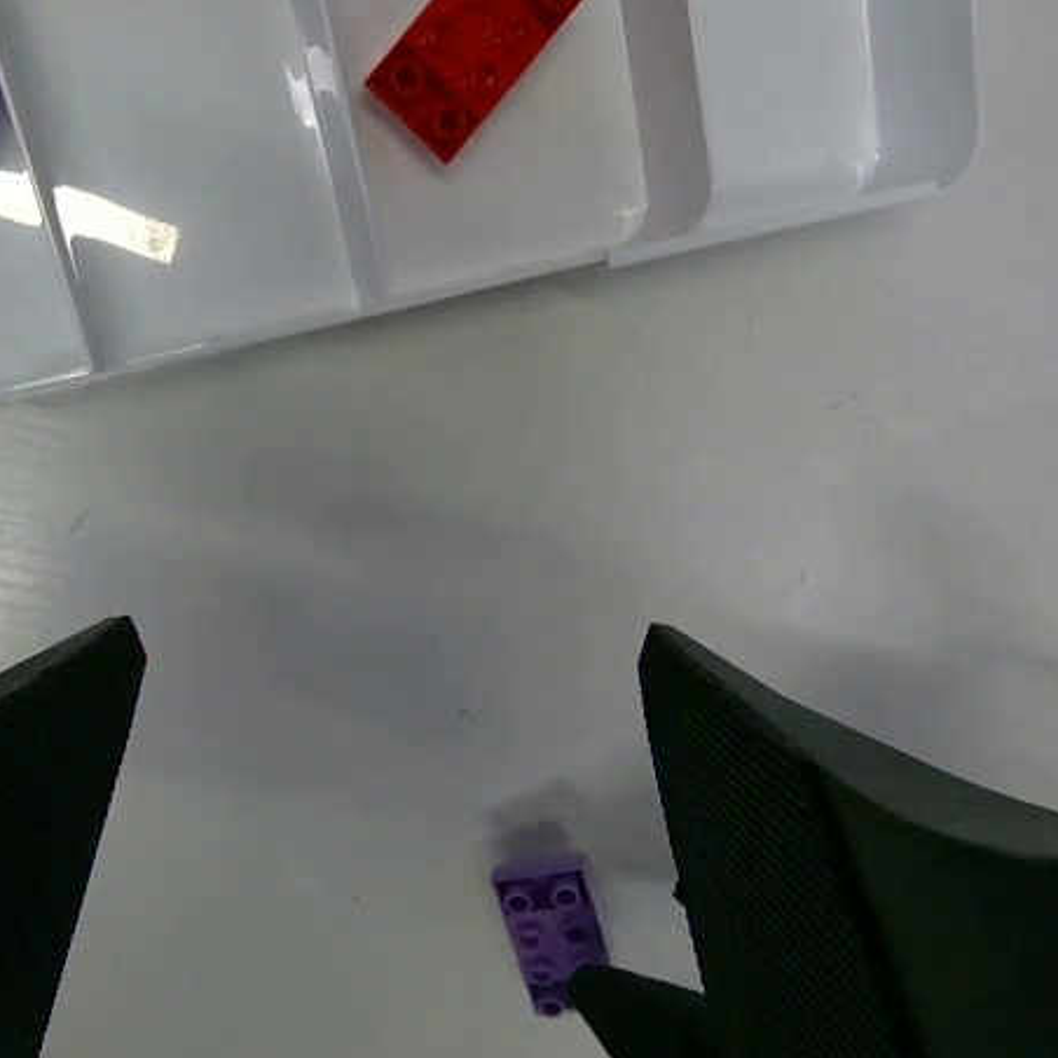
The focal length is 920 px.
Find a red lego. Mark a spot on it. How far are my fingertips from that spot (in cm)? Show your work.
Where the fingertips would meet: at (386, 636), depth ~ 14.9 cm
Red lego: at (473, 57), depth ~ 25.3 cm
Ahead = object depth - fingertip depth = 25.3 - 14.9 = 10.4 cm
Right of the fingertips ~ 2.0 cm
Down from the fingertips ~ -14.8 cm
Total distance = sqrt(ahead**2 + right**2 + down**2) = sqrt(10.4**2 + 2.0**2 + (-14.8)**2) = 18.2 cm
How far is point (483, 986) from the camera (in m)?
0.35
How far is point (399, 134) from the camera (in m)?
0.27
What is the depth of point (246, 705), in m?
0.30
